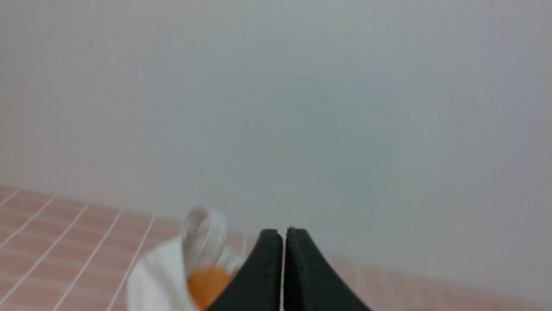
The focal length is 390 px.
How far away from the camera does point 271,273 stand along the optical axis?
0.088 m

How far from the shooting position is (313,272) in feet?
0.290

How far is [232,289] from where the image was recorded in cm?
8.2

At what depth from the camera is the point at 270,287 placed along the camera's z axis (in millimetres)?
82

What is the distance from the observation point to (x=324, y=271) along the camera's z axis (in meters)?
0.089

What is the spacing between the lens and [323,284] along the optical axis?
8.3 centimetres

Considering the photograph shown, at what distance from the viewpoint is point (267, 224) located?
590 mm
